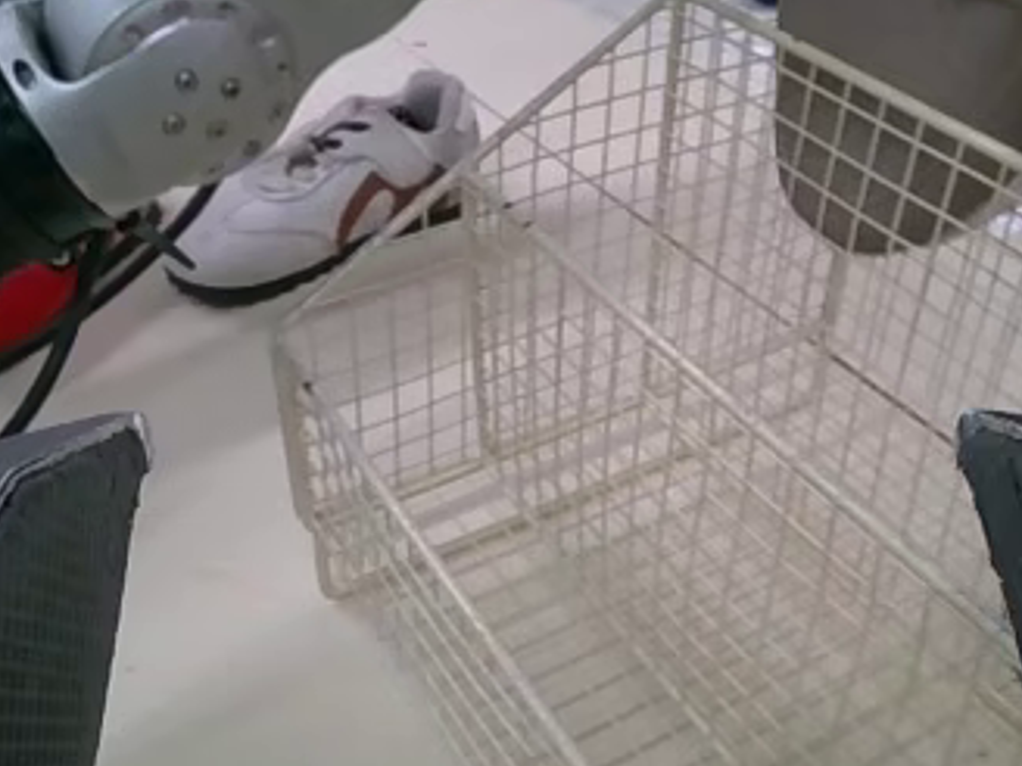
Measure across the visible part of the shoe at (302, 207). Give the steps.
Physical span ≈ 15.8 cm
Opposite edges: (182, 290), (465, 97)
Apparent span = √((465 - 182)² + (290 - 97)²) = 343 px
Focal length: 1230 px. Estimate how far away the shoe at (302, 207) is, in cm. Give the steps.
Distance = focal length · physical span / apparent span = 1230 · 15.8 / 343 = 56.7 cm
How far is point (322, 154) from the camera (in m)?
0.552
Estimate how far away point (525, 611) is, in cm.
42.0
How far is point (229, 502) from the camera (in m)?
0.467
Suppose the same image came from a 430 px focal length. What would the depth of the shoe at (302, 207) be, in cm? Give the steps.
Distance = focal length · physical span / apparent span = 430 · 15.8 / 343 = 19.8 cm
